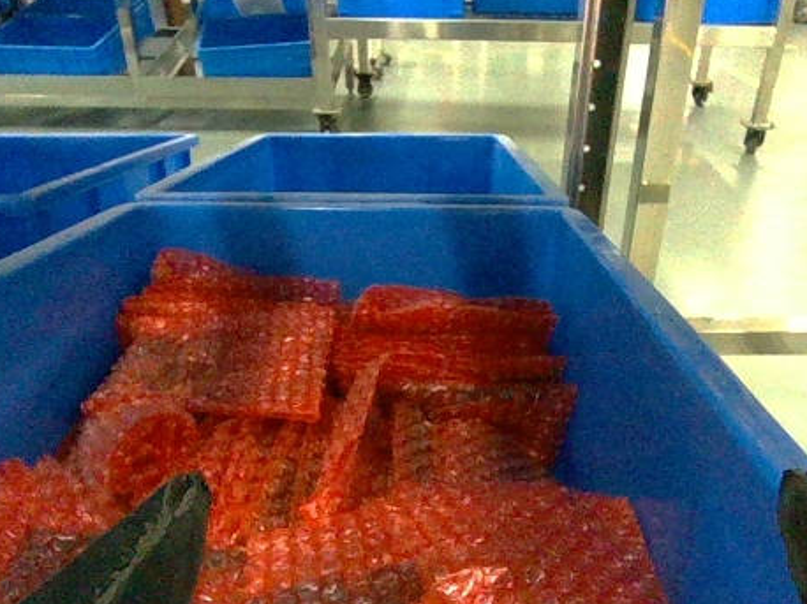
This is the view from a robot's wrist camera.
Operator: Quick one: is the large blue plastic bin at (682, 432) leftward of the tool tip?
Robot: no
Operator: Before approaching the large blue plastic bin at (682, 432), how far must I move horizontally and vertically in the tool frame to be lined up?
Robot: It's 0.085 m right and 0.090 m down in the gripper's frame.
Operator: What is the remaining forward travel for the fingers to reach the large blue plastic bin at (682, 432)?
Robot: It's 0.136 m.
